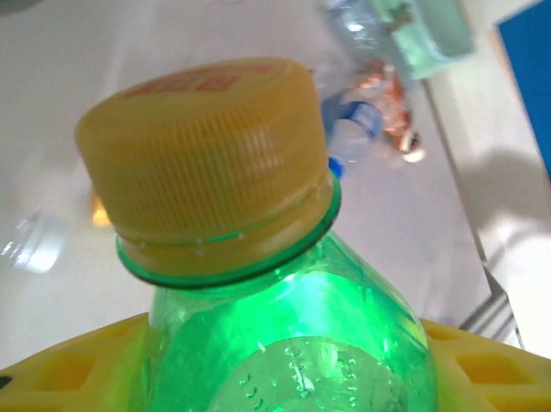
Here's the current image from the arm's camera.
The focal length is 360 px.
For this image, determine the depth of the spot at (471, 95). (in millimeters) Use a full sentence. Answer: The z-distance from the camera to the spot at (471, 95) is 699 millimeters.
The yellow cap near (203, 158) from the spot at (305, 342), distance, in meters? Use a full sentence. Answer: The segment joining the yellow cap near (203, 158) and the spot at (305, 342) has a length of 0.037 meters.
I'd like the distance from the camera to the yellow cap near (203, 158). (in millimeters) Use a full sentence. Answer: Along the camera's viewing axis, the yellow cap near (203, 158) is 57 millimeters out.
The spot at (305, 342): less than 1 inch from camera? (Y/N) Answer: N.
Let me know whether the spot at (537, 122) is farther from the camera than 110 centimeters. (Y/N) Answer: N.
